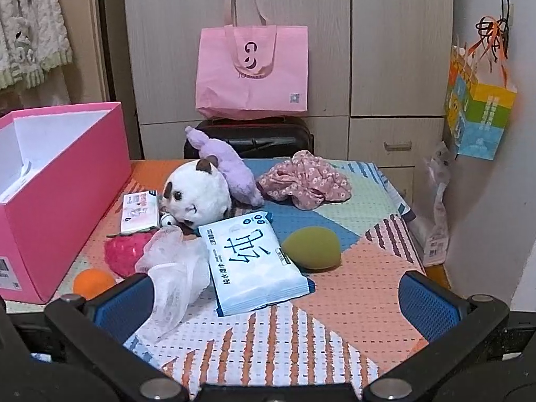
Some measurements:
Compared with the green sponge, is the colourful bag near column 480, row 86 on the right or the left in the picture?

right

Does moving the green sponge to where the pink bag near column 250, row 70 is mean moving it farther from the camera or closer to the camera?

farther

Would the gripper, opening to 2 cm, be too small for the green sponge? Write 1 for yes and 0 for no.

1

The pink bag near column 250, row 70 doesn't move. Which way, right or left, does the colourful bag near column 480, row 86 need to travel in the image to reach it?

left

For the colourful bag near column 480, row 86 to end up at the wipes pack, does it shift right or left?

left

